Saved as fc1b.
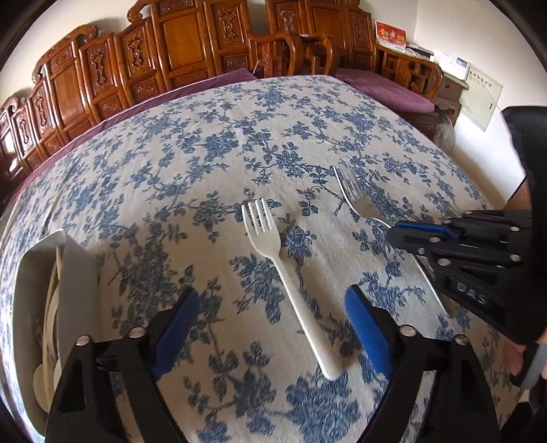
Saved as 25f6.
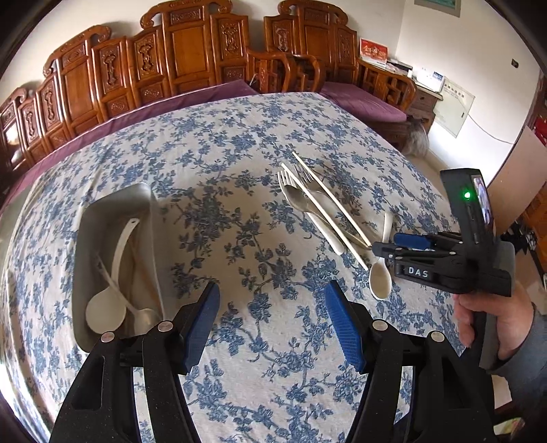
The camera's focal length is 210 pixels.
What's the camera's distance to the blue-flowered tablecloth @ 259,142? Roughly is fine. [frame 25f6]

390mm

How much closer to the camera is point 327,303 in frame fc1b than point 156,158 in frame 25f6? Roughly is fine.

211mm

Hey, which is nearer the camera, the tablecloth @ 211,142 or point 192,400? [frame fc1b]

point 192,400

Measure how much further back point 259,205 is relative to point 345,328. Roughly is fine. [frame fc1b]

67mm

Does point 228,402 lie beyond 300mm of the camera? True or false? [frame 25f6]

false

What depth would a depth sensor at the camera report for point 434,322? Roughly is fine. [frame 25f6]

199mm

